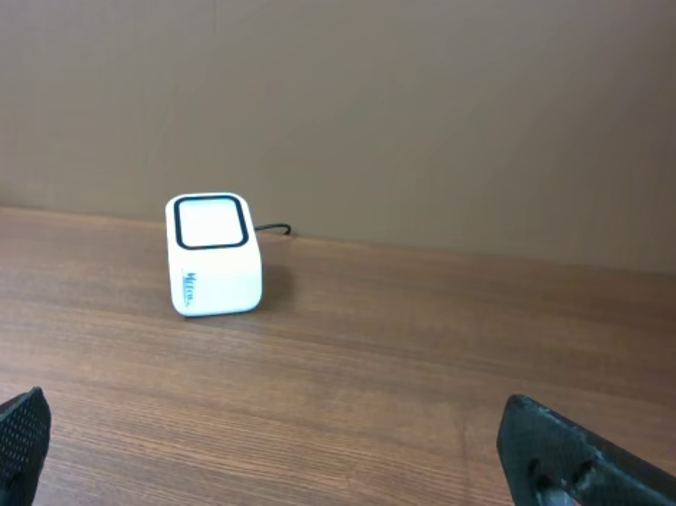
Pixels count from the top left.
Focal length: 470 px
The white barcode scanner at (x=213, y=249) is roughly 3.5 inches across.
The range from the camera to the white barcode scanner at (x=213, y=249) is 18.3 inches.
